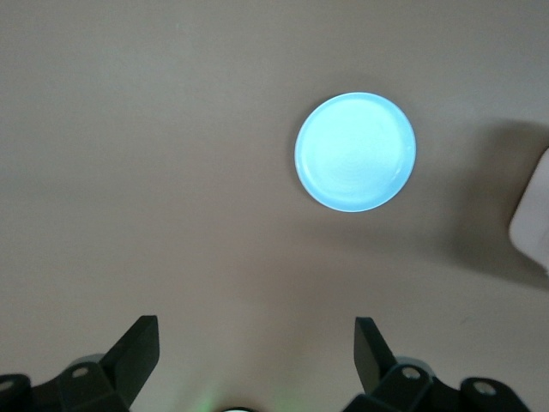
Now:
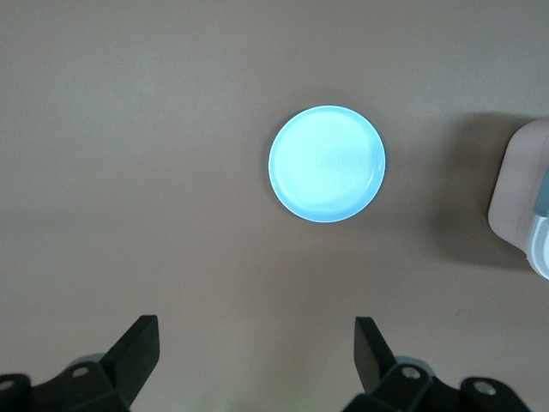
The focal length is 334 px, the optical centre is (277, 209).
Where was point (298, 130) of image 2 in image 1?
[330, 115]
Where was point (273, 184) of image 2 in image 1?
[297, 167]
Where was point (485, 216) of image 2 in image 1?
[507, 226]
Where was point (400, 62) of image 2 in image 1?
[444, 58]
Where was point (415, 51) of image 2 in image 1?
[461, 48]
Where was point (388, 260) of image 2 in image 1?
[401, 259]
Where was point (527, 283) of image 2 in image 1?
[538, 301]
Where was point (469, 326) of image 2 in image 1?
[473, 336]
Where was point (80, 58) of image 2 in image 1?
[119, 12]
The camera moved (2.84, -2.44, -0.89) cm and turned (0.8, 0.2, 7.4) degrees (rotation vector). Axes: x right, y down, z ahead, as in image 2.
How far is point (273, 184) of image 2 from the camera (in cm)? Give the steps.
Match in image 1: (297, 167)
Lens distortion: small
With the camera's turn undone = (297, 167) rotated by (-0.8, -0.2, -7.4) degrees = (291, 170)
Parallax in x = 291 - 273 = 18 px
Pixels from centre = 291 - 277 = 14 px
Depth = (focal length * move right - pixels from centre * move ahead) / parallax = (334 * 2.84 - 14 * (-0.89)) / 18 = (948.56 - (-12.46)) / 18 = 961.02 / 18 = 53.4 cm
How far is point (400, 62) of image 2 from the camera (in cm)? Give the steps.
Match in image 1: (444, 58)
Lens distortion: small
With the camera's turn undone = (444, 58) rotated by (-0.8, -0.2, -7.4) degrees = (421, 44)
Parallax in x = 421 - 400 = 21 px
Pixels from centre = 421 - 277 = 144 px
Depth = (focal length * move right - pixels from centre * move ahead) / parallax = (334 * 2.84 - 144 * (-0.89)) / 21 = (948.56 - (-128.16)) / 21 = 1076.72 / 21 = 51.3 cm
